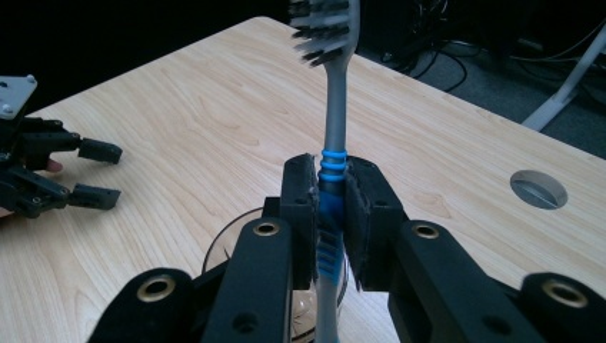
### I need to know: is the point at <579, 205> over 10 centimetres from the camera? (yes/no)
Yes.

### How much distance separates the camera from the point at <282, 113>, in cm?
40.6 centimetres.

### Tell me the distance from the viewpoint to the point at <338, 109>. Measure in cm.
9.6 centimetres.

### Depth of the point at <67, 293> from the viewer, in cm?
26.4 centimetres.

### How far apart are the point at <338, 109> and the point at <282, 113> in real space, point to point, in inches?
12.5 inches.

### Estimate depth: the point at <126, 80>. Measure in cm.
48.4 centimetres.

